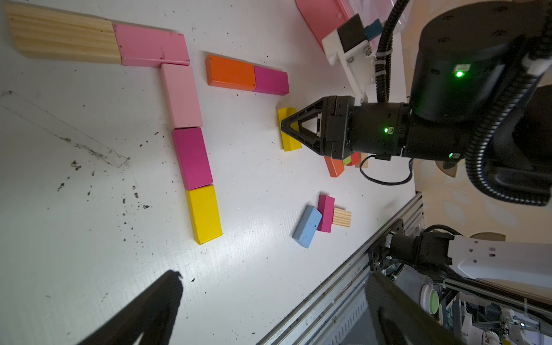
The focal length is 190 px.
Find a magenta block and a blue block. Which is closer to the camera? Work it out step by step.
Magenta block: pixel (271, 79), depth ~ 27.3 cm
Blue block: pixel (311, 218), depth ~ 31.8 cm
Depths: 27.3 < 31.8
Closer to the camera: magenta block
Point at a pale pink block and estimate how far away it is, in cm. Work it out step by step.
Position in the image: (181, 91)
Endpoints: (166, 98), (196, 92)
Size in the image = sqrt((196 - 166)**2 + (98 - 92)**2) = 31 px
Real size ~ 3.1 cm
Distance = focal length * real size / size in the image = 190 * 3.1 / 31 = 19.0 cm
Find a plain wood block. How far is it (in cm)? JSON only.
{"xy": [52, 35], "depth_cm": 14.7}
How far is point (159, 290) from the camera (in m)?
0.079
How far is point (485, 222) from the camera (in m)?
0.592
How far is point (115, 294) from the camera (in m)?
0.177
